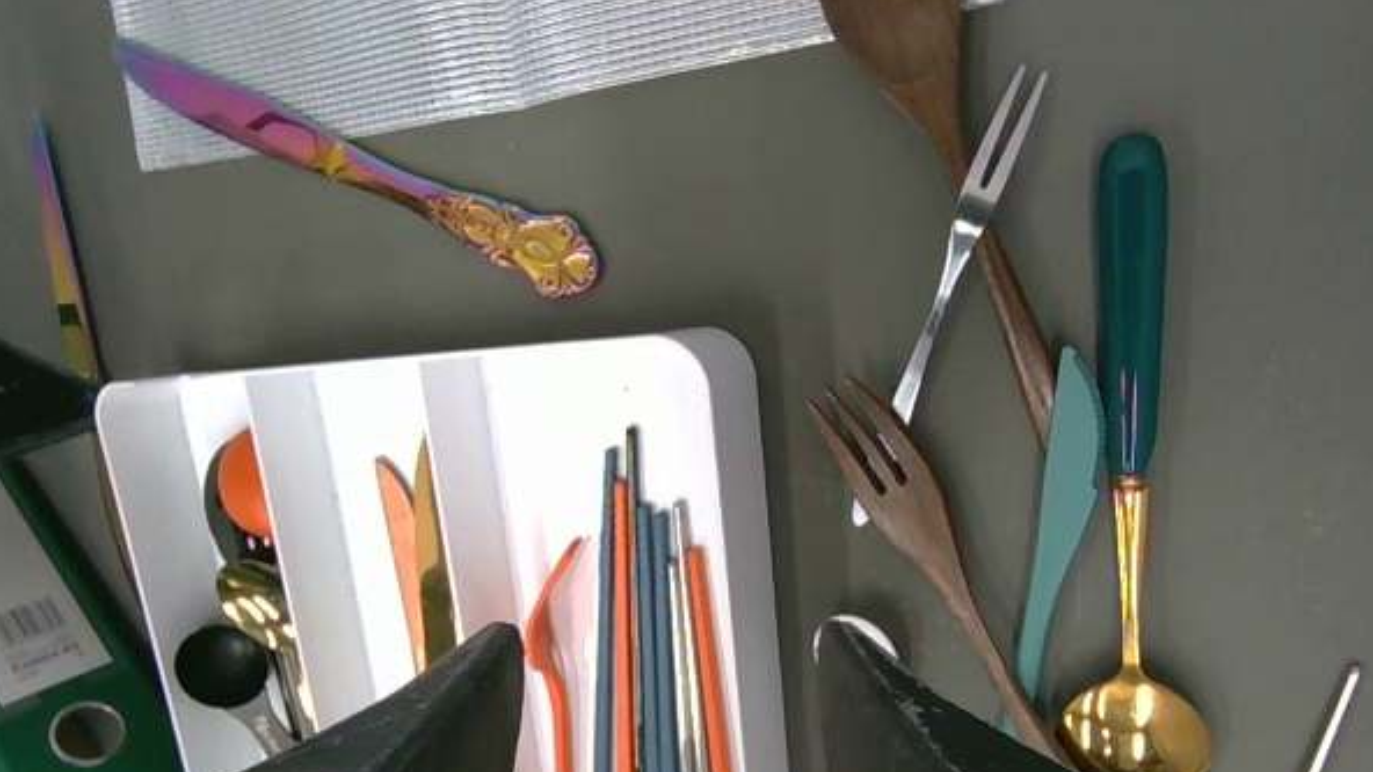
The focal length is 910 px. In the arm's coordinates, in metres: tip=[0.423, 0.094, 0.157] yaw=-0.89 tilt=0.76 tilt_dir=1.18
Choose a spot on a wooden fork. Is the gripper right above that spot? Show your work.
Wooden fork: at (894, 483)
Going straight down, the gripper lands at: (861, 495)
Offset right in the image ~ 0.010 m
Offset up in the image ~ 0.005 m
Image right, in the arm's axes = (cos(yaw), sin(yaw)) = (cos(-0.89), sin(-0.89)) = (0.629, -0.777)
Image up, in the arm's axes = (-sin(yaw), cos(yaw)) = (0.777, 0.629)
Move = offset right * image right + offset up * image up = 0.010 * (0.629, -0.777) + 0.005 * (0.777, 0.629) = (0.010, -0.005) m
New position = tip + move = (0.423, 0.094) + (0.010, -0.005) = (0.433, 0.089) m
Distance to move = sqrt(0.010**2 + (-0.005)**2) = 0.011 m
Lined up (within 0.02 m)? 0.011 < 0.02, so yes
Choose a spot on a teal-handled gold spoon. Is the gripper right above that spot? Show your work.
Teal-handled gold spoon: at (1132, 733)
Going straight down, the gripper lands at: (861, 495)
Offset right in the image ~ 0.080 m
Offset up in the image ~ -0.061 m
Image right, in the arm's axes = (cos(yaw), sin(yaw)) = (cos(-0.89), sin(-0.89)) = (0.629, -0.777)
Image up, in the arm's axes = (-sin(yaw), cos(yaw)) = (0.777, 0.629)
Move = offset right * image right + offset up * image up = 0.080 * (0.629, -0.777) + (-0.061) * (0.777, 0.629) = (0.003, -0.101) m
New position = tip + move = (0.423, 0.094) + (0.003, -0.101) = (0.426, -0.007) m
Distance to move = sqrt(0.003**2 + (-0.101)**2) = 0.101 m
Lined up (within 0.02 m)? 0.101 >= 0.02, so no
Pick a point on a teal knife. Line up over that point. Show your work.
Teal knife: at (1074, 439)
Going straight down, the gripper lands at: (861, 495)
Offset right in the image ~ 0.057 m
Offset up in the image ~ 0.021 m
Image right, in the arm's axes = (cos(yaw), sin(yaw)) = (cos(-0.89), sin(-0.89)) = (0.629, -0.777)
Image up, in the arm's axes = (-sin(yaw), cos(yaw)) = (0.777, 0.629)
Move = offset right * image right + offset up * image up = 0.057 * (0.629, -0.777) + 0.021 * (0.777, 0.629) = (0.052, -0.031) m
New position = tip + move = (0.423, 0.094) + (0.052, -0.031) = (0.475, 0.063) m
Distance to move = sqrt(0.052**2 + (-0.031)**2) = 0.061 m
Already lined up (within 0.02 m)? 0.061 >= 0.02, so no
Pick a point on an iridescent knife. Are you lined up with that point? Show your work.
Iridescent knife: at (543, 246)
Going straight down, the gripper lands at: (861, 495)
Offset right in the image ~ -0.107 m
Offset up in the image ~ 0.071 m
Image right, in the arm's axes = (cos(yaw), sin(yaw)) = (cos(-0.89), sin(-0.89)) = (0.629, -0.777)
Image up, in the arm's axes = (-sin(yaw), cos(yaw)) = (0.777, 0.629)
Move = offset right * image right + offset up * image up = -0.107 * (0.629, -0.777) + 0.071 * (0.777, 0.629) = (-0.012, 0.128) m
New position = tip + move = (0.423, 0.094) + (-0.012, 0.128) = (0.411, 0.222) m
Distance to move = sqrt((-0.012)**2 + 0.128**2) = 0.129 m
Lined up (within 0.02 m)? 0.129 >= 0.02, so no
